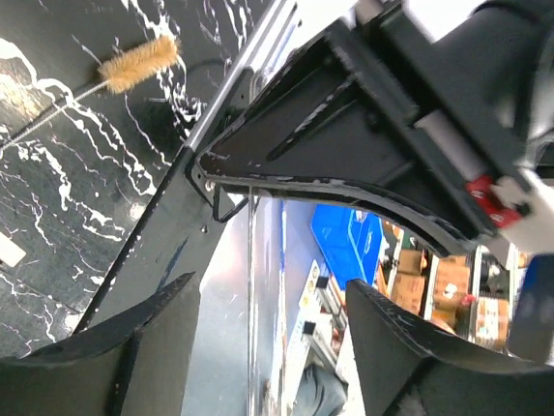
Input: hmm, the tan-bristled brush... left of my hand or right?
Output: left
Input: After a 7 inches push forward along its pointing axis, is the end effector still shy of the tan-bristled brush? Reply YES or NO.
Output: YES
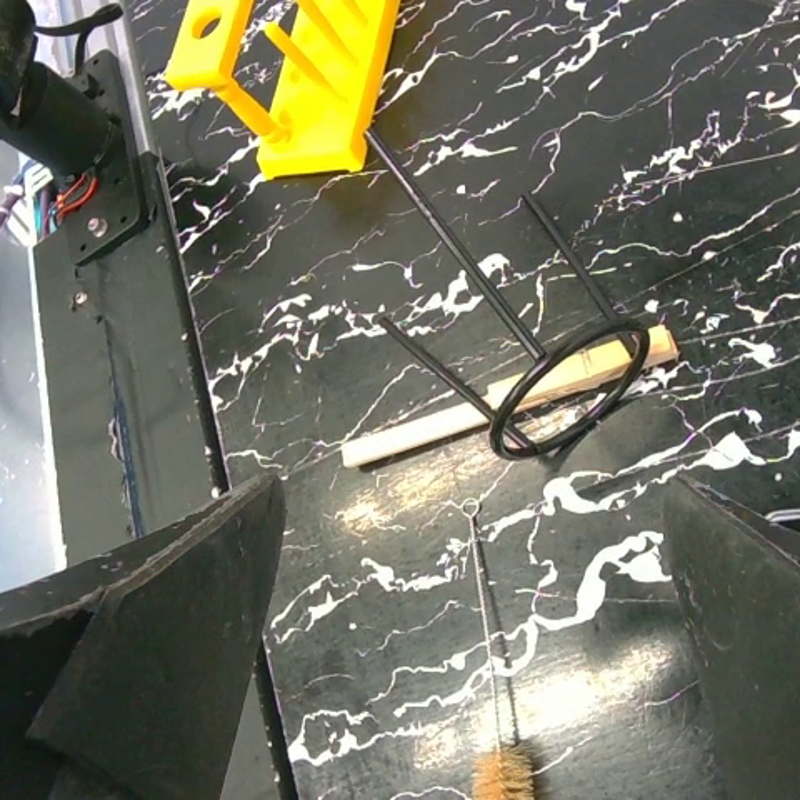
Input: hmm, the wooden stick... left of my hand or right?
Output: right
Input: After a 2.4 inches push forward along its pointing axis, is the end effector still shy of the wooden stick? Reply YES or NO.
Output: YES
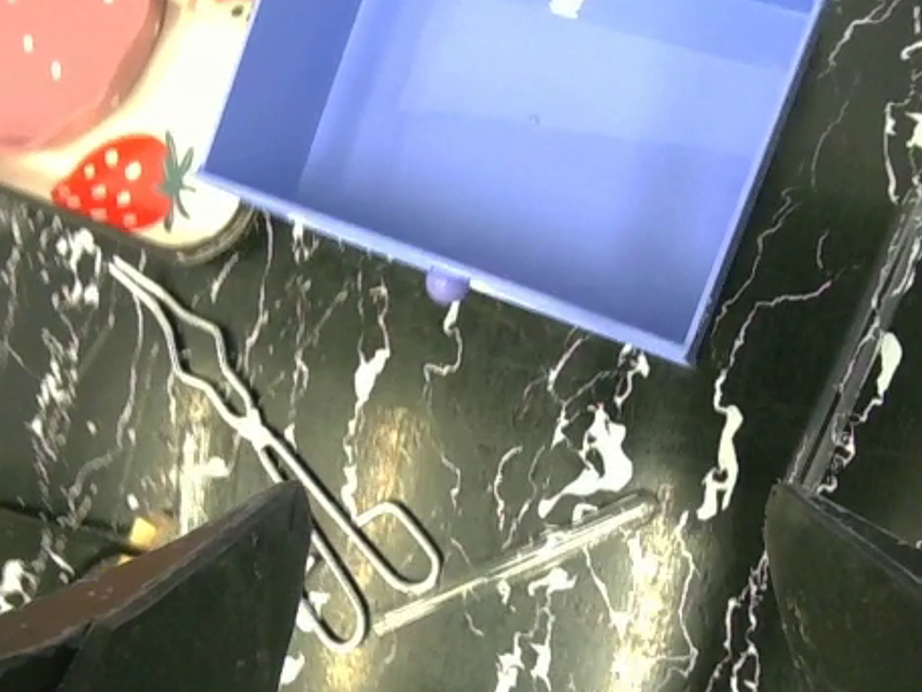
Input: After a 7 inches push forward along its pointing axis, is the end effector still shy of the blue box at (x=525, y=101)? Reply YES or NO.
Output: YES
